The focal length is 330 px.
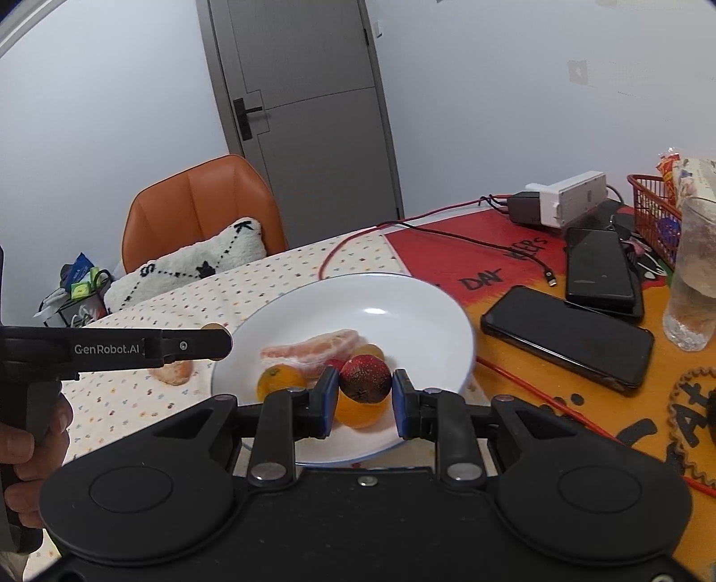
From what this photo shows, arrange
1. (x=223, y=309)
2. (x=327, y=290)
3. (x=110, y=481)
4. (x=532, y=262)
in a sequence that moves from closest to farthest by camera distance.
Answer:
(x=110, y=481) → (x=327, y=290) → (x=532, y=262) → (x=223, y=309)

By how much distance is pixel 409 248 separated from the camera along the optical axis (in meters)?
0.453

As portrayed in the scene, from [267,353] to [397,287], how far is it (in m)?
0.132

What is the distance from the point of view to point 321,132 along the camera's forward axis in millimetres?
1651

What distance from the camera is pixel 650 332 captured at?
0.710 ft

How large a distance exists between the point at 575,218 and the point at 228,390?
47.3 cm

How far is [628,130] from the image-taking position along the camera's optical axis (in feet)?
1.392

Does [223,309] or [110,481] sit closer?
[110,481]

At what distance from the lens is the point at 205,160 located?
5.106 feet

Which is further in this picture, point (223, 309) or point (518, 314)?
point (223, 309)

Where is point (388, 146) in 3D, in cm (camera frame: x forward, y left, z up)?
(177.8, -11.5, 85.4)

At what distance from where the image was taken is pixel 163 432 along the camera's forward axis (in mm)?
67

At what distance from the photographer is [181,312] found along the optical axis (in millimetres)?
422

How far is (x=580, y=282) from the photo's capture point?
28.6 cm

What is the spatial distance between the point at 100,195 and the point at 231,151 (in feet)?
2.850

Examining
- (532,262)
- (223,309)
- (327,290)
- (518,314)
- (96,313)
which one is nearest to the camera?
(518,314)

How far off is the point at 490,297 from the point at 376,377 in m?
0.235

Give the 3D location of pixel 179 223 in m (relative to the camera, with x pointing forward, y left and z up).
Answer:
(0.835, 0.541, 0.206)

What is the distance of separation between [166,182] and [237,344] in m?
0.817

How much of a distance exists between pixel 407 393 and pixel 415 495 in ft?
0.175

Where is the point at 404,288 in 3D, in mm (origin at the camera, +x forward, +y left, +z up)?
(306, -34, 6)

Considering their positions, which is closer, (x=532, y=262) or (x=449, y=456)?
(x=449, y=456)

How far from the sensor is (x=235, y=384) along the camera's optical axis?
0.250 metres
